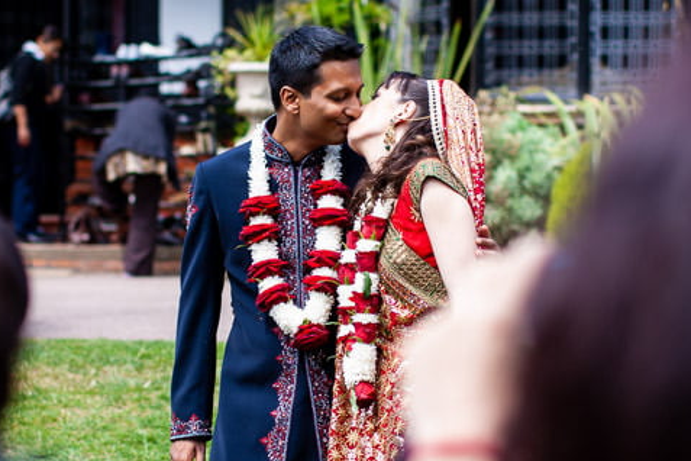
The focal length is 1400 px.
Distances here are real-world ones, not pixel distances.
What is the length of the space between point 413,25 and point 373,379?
8.32m

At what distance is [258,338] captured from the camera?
373 cm

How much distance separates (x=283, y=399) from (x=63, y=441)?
3.18 m

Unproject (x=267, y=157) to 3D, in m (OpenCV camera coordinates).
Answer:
(-0.22, -0.20, 3.88)

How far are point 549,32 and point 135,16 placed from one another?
6781 millimetres

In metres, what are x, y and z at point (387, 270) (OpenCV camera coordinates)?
(0.11, 0.10, 3.68)

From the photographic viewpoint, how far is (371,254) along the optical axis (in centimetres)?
370

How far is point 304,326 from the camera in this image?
3702mm

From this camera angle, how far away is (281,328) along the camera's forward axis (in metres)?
3.71

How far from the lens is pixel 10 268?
1154 millimetres

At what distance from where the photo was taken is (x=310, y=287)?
12.4ft

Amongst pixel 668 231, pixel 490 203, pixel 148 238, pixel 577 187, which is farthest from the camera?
pixel 148 238

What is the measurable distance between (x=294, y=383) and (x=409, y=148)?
691mm

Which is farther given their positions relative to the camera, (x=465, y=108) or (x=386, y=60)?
(x=386, y=60)

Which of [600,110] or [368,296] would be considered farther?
[600,110]

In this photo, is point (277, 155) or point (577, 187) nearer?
point (277, 155)

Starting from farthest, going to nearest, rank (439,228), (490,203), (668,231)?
(490,203)
(439,228)
(668,231)

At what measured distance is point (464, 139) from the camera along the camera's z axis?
3.70 meters

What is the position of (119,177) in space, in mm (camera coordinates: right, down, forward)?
(-2010, -470, 12462)

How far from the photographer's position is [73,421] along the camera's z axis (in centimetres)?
698

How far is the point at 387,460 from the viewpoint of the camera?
3521mm

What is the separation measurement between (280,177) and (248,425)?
691 millimetres

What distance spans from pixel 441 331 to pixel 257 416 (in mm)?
2498
